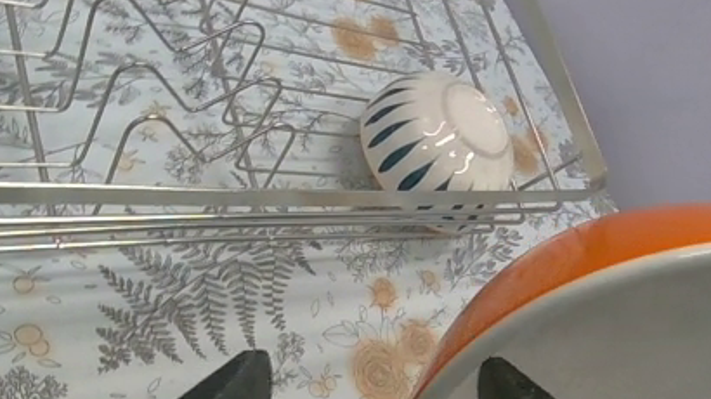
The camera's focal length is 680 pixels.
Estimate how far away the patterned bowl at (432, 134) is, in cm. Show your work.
Real span ≈ 9.5 cm
Edge pixels: (361, 130), (507, 130)
Span in the image = 507 - 361 = 146 px
Depth = focal length · real span / span in the image = 680 · 9.5 / 146 = 44.2 cm
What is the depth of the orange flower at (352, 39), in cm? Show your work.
Real span ≈ 3.8 cm
Edge pixels: (334, 21), (371, 58)
Span in the image = √((371 - 334)² + (58 - 21)²) = 52 px
Depth = focal length · real span / span in the image = 680 · 3.8 / 52 = 49.7 cm
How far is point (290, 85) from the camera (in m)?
0.46
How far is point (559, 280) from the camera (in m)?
0.11
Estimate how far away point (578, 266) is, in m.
0.11
